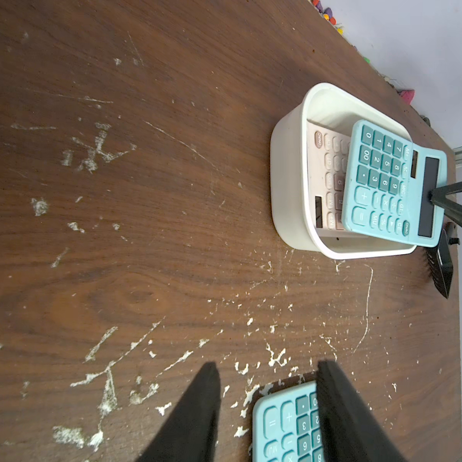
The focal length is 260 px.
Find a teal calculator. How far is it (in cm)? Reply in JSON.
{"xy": [394, 170], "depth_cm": 30.6}
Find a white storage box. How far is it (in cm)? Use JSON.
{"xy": [330, 108], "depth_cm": 28.6}
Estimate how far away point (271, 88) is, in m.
0.30
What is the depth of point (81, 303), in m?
0.18
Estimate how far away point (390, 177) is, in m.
0.30
